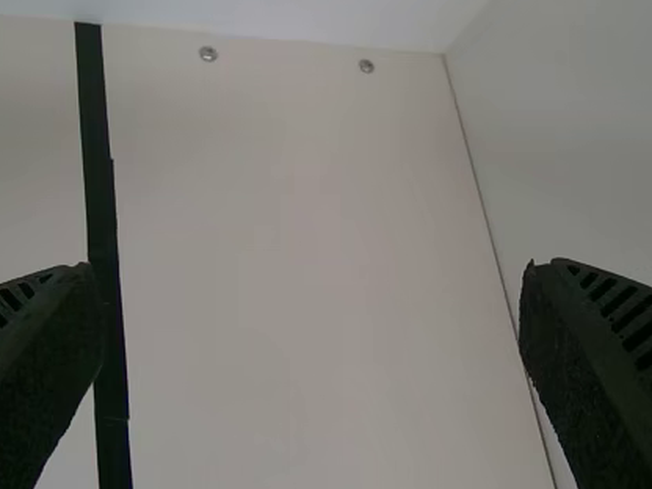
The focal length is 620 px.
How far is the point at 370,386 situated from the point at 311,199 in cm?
14.9

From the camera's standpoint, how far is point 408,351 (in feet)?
1.524

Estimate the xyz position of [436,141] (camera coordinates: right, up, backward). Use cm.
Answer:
(9.9, 9.2, -54.7)

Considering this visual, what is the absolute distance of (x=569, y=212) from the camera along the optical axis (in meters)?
0.448

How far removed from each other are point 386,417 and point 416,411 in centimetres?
2.5

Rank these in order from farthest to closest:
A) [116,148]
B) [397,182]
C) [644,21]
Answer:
[397,182] > [116,148] > [644,21]

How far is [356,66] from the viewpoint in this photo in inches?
21.46

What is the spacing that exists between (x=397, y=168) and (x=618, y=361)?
1.469ft

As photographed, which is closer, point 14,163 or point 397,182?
point 14,163

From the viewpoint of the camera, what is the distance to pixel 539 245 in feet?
1.570

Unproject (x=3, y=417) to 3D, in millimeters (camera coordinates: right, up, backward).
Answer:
(-42, -23, -82)

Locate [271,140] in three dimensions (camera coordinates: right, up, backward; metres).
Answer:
(-0.042, 0.082, -0.490)

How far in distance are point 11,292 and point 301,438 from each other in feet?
1.110

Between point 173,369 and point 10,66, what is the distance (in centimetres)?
24.2

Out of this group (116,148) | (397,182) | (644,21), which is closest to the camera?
(644,21)

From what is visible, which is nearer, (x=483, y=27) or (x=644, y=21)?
(x=644, y=21)

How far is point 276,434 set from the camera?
0.410 meters

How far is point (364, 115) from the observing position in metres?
0.529

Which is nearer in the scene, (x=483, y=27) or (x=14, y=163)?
(x=14, y=163)

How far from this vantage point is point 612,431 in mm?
75

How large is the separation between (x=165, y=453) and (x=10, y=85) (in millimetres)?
272

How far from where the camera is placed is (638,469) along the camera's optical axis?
0.223ft

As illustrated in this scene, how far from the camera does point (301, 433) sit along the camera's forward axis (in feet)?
1.364
